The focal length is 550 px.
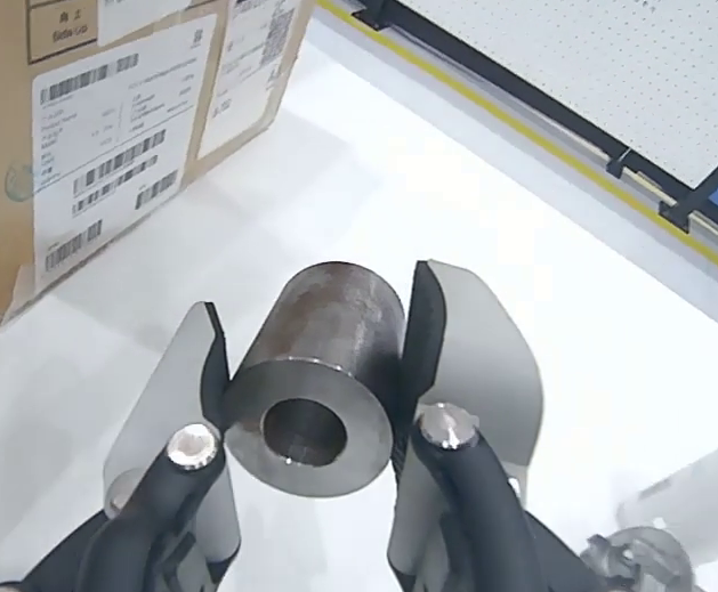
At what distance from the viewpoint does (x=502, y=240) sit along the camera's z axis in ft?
1.23

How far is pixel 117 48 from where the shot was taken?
7.06 inches

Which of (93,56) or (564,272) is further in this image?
(564,272)

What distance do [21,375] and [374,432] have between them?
0.534 ft

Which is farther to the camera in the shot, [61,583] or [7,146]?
[7,146]

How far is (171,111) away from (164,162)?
3.0 centimetres

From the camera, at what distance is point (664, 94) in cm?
206.0

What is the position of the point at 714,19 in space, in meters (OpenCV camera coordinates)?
(1.230, -0.943, 1.865)

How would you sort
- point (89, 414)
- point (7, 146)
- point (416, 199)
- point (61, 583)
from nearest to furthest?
point (61, 583) < point (7, 146) < point (89, 414) < point (416, 199)

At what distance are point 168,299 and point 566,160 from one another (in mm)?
1959

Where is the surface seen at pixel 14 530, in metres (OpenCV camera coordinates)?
(-0.110, 0.076, 0.174)

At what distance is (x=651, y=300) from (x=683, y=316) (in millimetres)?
26

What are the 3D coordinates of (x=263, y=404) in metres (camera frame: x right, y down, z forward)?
(-0.019, 0.022, 0.108)

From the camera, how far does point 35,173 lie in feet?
0.59

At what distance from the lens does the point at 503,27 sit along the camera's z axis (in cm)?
220.1

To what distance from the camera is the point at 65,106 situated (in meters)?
0.17

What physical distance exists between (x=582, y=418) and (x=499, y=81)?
2.20 metres

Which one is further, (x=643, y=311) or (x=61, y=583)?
(x=643, y=311)

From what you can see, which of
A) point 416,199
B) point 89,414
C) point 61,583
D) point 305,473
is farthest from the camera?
point 416,199

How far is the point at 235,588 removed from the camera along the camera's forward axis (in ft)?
0.62

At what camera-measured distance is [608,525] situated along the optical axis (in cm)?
26.0

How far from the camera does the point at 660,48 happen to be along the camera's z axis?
198.7 centimetres

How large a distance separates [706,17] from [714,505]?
2.22m
